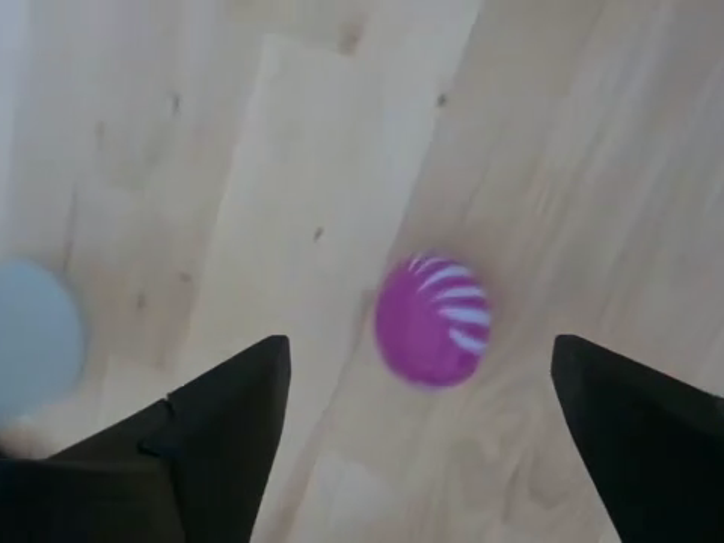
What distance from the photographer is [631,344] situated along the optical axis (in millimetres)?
205

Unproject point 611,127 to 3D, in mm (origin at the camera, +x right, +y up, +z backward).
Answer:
(102, 59, -195)

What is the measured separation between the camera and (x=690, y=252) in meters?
0.193

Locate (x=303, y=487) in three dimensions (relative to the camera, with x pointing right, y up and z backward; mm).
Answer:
(-32, -120, -271)

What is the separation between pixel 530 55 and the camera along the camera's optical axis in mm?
200

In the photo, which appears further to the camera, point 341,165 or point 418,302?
point 341,165

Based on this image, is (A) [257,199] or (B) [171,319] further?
(B) [171,319]

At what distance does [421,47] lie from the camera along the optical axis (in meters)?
0.214

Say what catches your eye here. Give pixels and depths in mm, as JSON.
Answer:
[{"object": "magenta ball", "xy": [433, 320], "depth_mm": 186}]

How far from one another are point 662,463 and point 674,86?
0.566ft

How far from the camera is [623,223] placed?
19.9 cm

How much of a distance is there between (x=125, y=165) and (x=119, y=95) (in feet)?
0.120

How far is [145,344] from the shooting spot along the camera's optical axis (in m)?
0.290

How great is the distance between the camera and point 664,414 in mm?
68

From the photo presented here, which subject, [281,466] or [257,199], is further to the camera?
[281,466]

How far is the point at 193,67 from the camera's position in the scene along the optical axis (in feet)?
0.823

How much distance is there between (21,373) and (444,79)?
0.266 meters

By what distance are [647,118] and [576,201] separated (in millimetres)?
41
